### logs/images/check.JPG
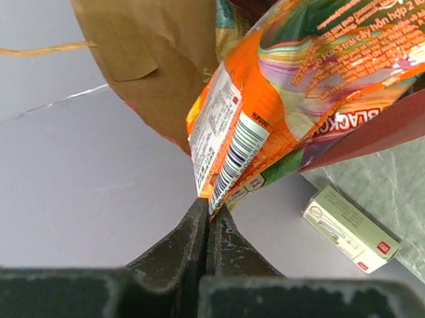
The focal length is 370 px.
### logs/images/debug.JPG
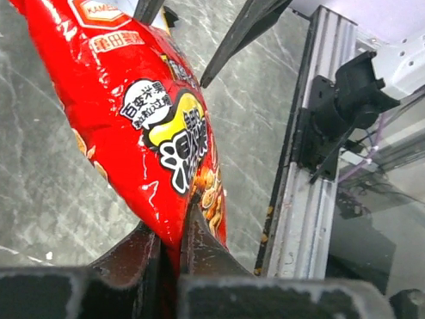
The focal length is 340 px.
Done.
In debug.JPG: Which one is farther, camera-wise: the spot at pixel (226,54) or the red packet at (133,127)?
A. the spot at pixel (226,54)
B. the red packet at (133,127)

A

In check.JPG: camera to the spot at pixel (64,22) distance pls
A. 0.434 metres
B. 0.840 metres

A

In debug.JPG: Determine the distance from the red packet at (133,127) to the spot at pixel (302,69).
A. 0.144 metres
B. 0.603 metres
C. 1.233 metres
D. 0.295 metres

B

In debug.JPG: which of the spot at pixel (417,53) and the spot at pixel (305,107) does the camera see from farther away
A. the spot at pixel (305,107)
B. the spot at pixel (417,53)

A

